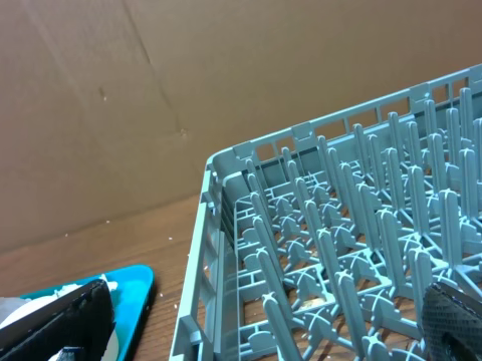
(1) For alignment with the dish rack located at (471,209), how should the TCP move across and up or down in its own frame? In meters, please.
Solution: right 0.210 m / down 0.095 m
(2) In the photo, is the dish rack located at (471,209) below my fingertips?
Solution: no
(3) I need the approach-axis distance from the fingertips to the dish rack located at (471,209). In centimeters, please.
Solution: approx. 22.0 cm
